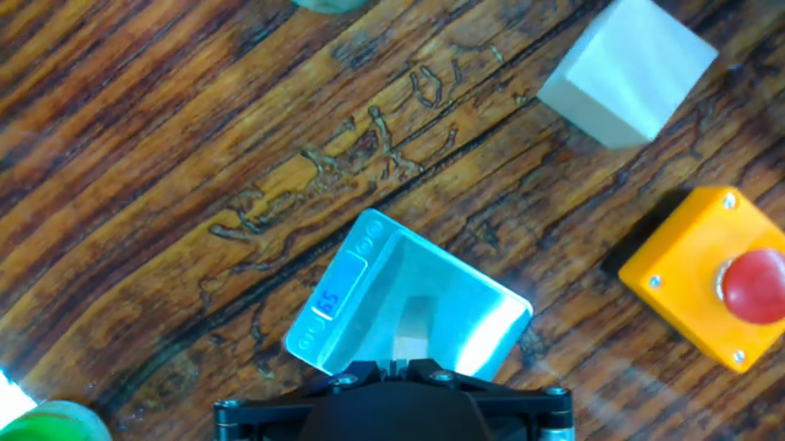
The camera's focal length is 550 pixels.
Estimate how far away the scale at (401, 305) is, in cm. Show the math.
True size ≈ 12.3 cm
Opposite edges: (324, 275), (492, 376)
Size in the image = √((492 − 324)² + (376 − 275)²) = 196 px
Distance = focal length × true size ÷ size in the image = 550 × 12.3 ÷ 196 = 34.5 cm
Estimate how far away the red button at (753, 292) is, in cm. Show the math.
True size ≈ 3.5 cm
Opposite edges: (753, 251), (753, 322)
Size in the image = 322 − 251 = 71 px
Distance = focal length × true size ÷ size in the image = 550 × 3.5 ÷ 71 = 27.1 cm
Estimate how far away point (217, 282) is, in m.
0.352
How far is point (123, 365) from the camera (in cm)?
35.5
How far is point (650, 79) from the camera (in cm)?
28.8
